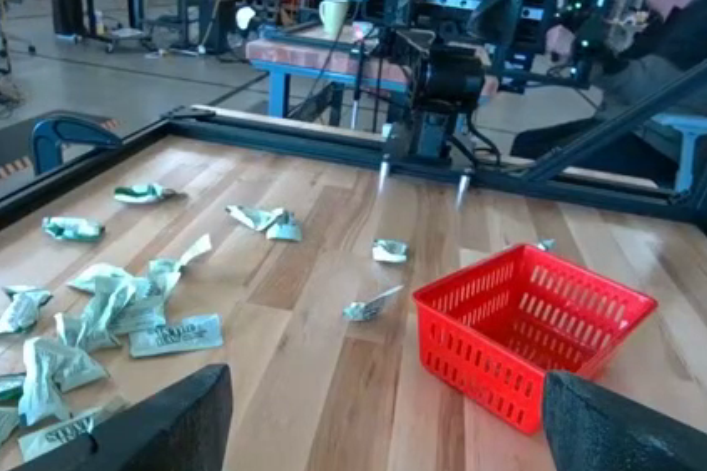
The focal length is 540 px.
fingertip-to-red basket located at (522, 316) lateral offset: Right 5.3in.
